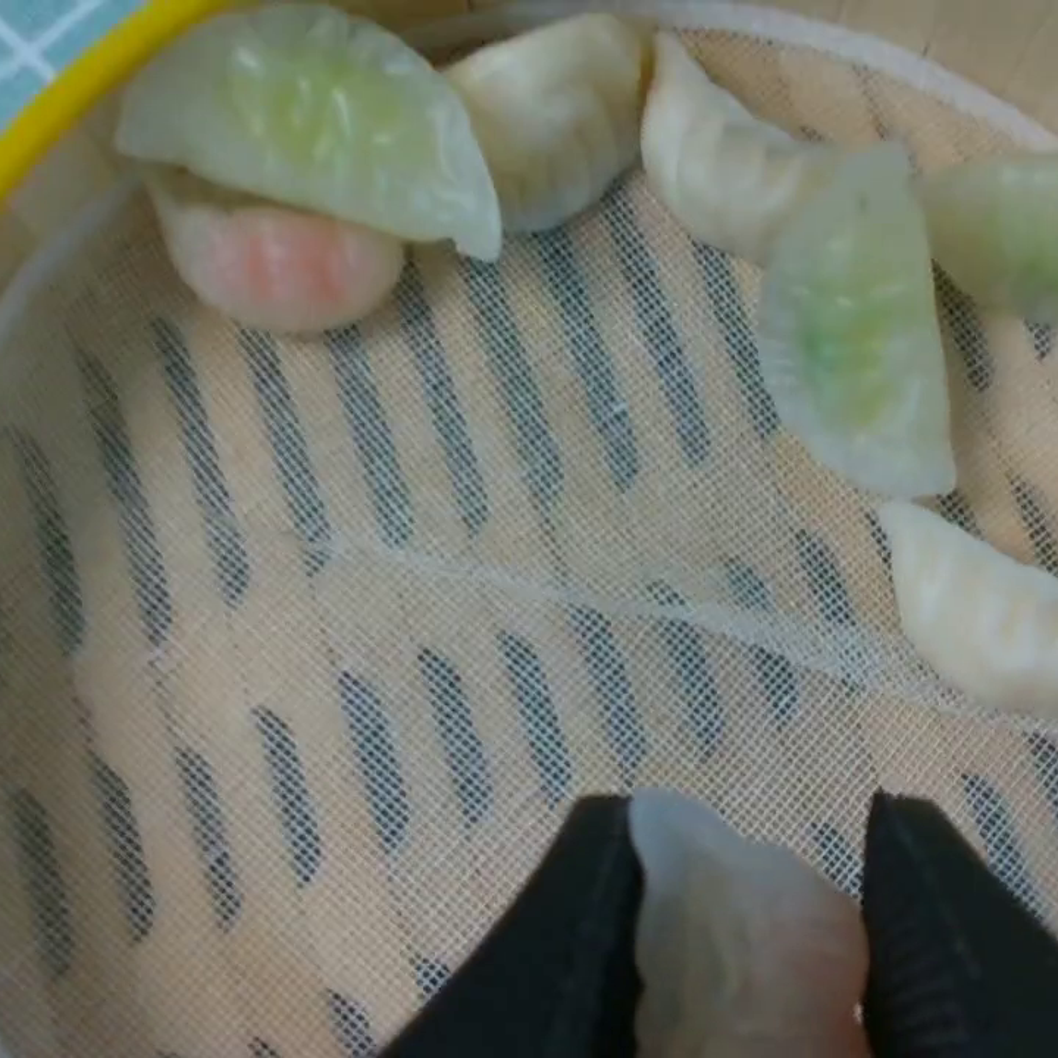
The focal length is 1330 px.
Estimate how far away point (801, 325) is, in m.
0.23
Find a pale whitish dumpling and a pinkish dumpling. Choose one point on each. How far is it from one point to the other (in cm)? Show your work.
Pale whitish dumpling: at (287, 100), depth ≈ 21.2 cm
Pinkish dumpling: at (293, 269), depth ≈ 22.4 cm
Gap in the image plane ≈ 2.5 cm
Depth gap = 22.4 − 21.2 = 1.2 cm
Total distance = √(gap in the image plane² + depth gap²) = √(2.5² + 1.2²) = 2.8 cm
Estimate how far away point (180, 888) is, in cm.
21.4
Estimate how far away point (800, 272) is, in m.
0.23
